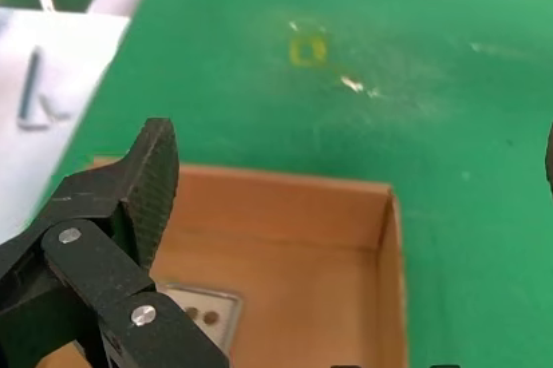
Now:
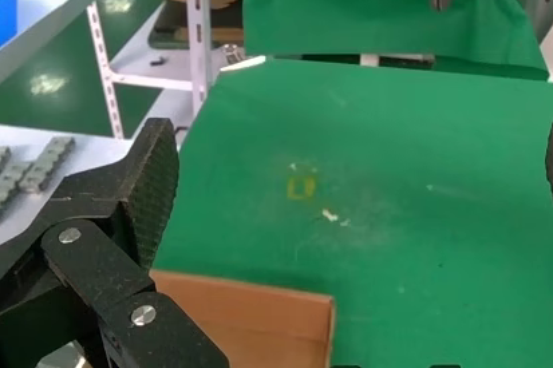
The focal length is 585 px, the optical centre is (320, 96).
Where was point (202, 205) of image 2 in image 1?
[176, 77]
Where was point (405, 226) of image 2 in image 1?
[453, 95]
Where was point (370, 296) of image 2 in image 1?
[424, 185]
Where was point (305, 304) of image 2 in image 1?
[352, 198]
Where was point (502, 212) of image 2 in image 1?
out of view
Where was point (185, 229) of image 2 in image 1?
[155, 109]
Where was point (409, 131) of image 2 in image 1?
out of view
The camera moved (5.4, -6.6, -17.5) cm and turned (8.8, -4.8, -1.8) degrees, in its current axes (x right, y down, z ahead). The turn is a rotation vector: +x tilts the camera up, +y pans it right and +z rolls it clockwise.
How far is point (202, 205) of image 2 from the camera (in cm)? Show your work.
Same point in image 1: (176, 77)
Lens distortion: small
Corrected for the turn = (176, 77) rotated by (-8.8, 4.8, 1.8) degrees = (226, 163)
Parallax in y = 163 - 205 = -42 px
Pixels from centre = 163 - 96 = 67 px
Depth = (focal length * move down - pixels from centre * move ahead) / parallax = (585 * (-6.6) - 67 * (-17.5)) / (-42) = (-3861 - (-1172.5)) / (-42) = -2688.5 / (-42) = 64.0 cm
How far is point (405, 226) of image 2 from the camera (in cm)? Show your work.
Same point in image 1: (453, 95)
Lens distortion: small
Corrected for the turn = (453, 95) rotated by (-8.8, 4.8, 1.8) degrees = (506, 192)
Parallax in x = 506 - 405 = 101 px
Pixels from centre = 506 - 320 = 186 px
Depth = (focal length * move right - pixels from centre * move ahead) / parallax = (585 * 5.4 - 186 * (-17.5)) / 101 = (3159 - (-3255)) / 101 = 6414 / 101 = 63.5 cm
